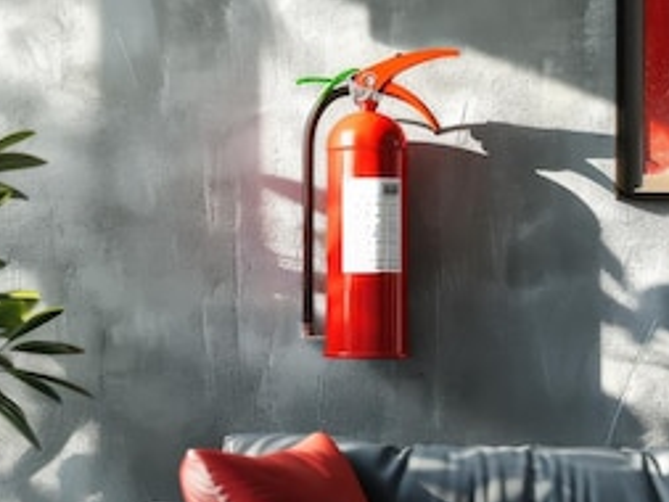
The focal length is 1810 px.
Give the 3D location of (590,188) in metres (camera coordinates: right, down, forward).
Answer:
(0.58, -0.14, 4.19)

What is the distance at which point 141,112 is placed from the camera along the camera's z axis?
13.5 feet

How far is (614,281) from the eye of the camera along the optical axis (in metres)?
4.21

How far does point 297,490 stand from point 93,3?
4.24 ft

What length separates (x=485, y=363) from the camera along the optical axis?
4181 millimetres

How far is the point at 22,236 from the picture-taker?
4.11 meters

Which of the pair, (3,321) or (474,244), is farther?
(474,244)

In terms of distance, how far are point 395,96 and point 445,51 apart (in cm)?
15

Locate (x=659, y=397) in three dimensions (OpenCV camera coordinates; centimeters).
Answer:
(74, 34, 421)

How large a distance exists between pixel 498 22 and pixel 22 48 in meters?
1.09

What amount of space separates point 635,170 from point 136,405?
1260 mm

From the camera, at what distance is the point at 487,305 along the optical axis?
165 inches

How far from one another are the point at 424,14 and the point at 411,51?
9 cm

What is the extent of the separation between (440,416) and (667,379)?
1.73 ft

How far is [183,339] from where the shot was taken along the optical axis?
413 centimetres

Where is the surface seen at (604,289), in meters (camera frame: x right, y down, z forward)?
(0.61, 0.09, 4.21)

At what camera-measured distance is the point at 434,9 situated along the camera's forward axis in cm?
417

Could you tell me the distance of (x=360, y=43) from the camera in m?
4.16

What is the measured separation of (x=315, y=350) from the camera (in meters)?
4.15

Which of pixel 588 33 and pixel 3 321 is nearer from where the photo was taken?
pixel 3 321
